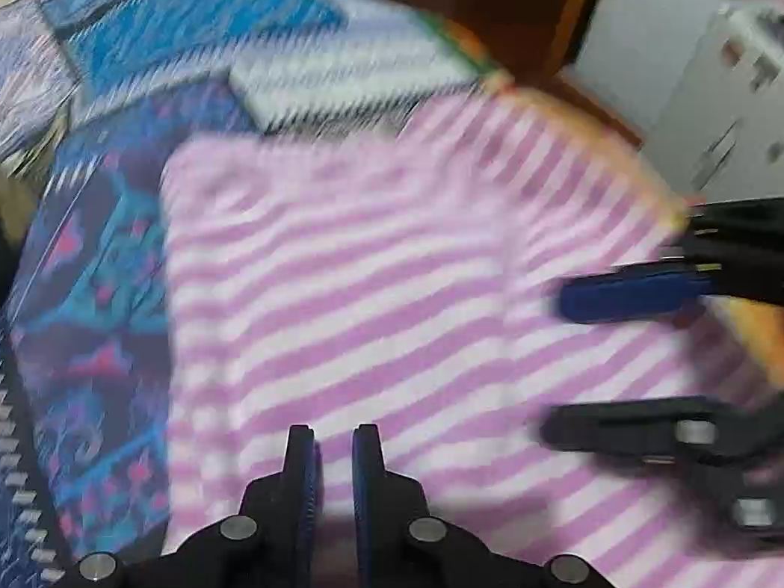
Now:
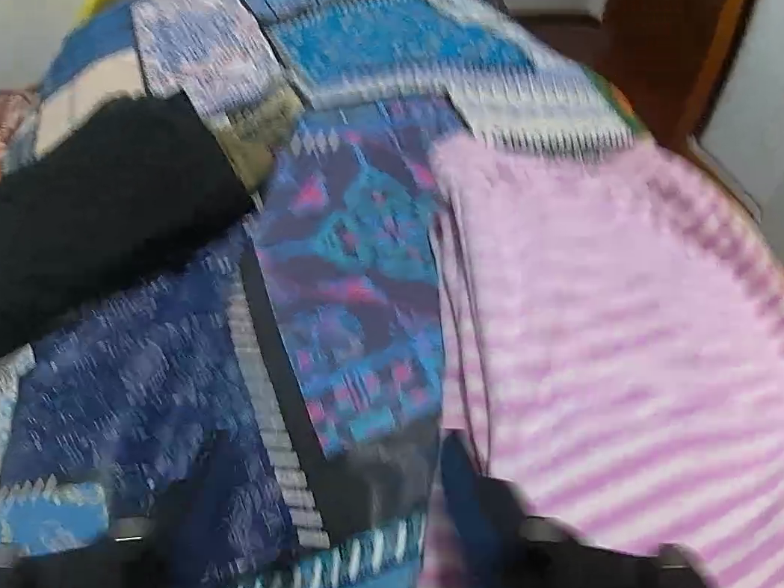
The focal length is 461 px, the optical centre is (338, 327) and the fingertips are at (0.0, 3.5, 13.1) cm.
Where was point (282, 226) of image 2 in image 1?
[38, 291]
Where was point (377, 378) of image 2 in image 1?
[115, 483]
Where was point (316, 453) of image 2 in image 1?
[73, 570]
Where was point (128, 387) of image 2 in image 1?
out of view
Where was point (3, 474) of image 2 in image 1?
out of view
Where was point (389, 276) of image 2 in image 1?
[140, 333]
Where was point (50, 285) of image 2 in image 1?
out of view
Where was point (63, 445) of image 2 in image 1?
out of view
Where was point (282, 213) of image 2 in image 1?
[37, 275]
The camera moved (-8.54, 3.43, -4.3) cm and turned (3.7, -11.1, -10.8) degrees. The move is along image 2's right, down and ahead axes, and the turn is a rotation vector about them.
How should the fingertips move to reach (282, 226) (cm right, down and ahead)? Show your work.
In image 1: (38, 291)
Lens distortion: too large to triangulate
Depth ~ 29.6 cm
Right of the camera ~ -3.6 cm
Down from the camera ~ -6.7 cm
Offset = (right, down, depth) - fingertips = (-3.6, -6.7, 29.6) - (0.0, 3.5, 13.1) = (-3.6, -10.2, 16.5) cm
Would the fingertips close on that exact spot? no
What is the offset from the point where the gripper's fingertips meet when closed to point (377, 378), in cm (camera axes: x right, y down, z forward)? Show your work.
In image 1: (115, 483)
Lens distortion: too large to triangulate
Depth ~ 21.6 cm
Right of the camera = (x - centre x) * depth / focal length = (377 - 338) * 21.6 / 461 = 1.8 cm
Down from the camera = (y - centre y) * depth / focal length = (378 - 327) * 21.6 / 461 = 2.4 cm
Offset = (right, down, depth) - fingertips = (1.8, 2.4, 21.6) - (0.0, 3.5, 13.1) = (1.8, -1.1, 8.5) cm
Would the fingertips close on that exact spot? no
